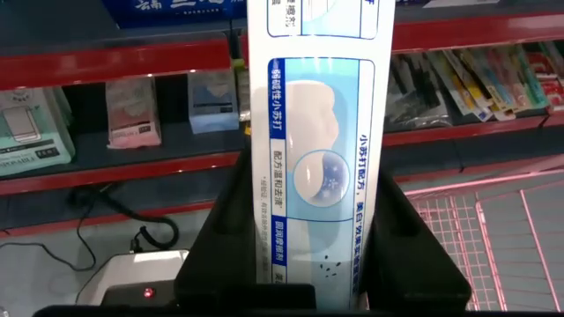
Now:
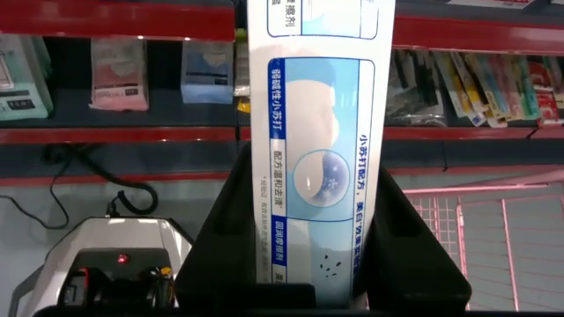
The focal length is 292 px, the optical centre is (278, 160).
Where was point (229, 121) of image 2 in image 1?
[238, 146]
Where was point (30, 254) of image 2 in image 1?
[61, 298]
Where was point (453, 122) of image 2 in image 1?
[458, 121]
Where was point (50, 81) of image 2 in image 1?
[72, 128]
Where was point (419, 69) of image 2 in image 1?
[416, 73]
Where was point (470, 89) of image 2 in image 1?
[470, 86]
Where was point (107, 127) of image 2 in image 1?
[125, 164]
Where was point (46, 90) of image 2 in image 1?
[68, 137]
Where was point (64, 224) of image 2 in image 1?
[92, 265]
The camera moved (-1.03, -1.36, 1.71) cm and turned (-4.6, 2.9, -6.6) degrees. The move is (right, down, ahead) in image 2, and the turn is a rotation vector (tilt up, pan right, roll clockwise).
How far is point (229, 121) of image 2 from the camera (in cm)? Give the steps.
Same point in image 1: (238, 146)
Lens distortion: small
With the camera's turn undone = (238, 146) rotated by (4.6, -2.9, 6.6) degrees = (226, 117)
Disparity in y = 117 - 121 = -4 px, too small to triangulate
Depth ≈ 71.5 cm
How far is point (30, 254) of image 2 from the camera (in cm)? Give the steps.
Same point in image 1: (61, 298)
Lens distortion: small
With the camera's turn undone = (61, 298) rotated by (4.6, -2.9, 6.6) degrees = (31, 249)
Disparity in y = 249 - 254 = -5 px, too small to triangulate
Depth ≈ 108.6 cm
